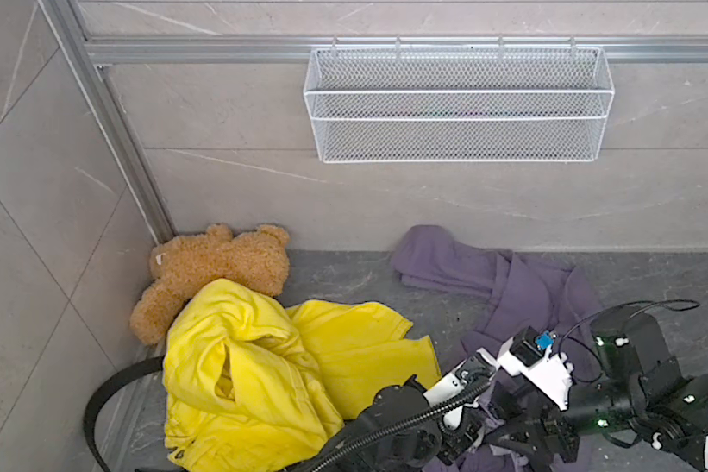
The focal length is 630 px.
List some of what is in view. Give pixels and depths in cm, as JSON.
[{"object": "white wire mesh basket", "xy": [378, 117], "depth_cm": 95.1}, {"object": "brown teddy bear", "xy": [260, 259], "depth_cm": 108.8}]
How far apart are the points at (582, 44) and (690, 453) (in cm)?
61.7
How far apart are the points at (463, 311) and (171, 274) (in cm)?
51.0
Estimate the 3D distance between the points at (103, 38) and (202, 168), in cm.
24.9
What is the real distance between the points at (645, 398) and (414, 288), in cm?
62.3
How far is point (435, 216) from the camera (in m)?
1.198
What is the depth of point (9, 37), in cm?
81.4
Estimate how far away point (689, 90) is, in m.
1.003
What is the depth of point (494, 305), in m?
1.136
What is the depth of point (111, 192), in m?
1.055
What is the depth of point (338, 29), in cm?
92.0
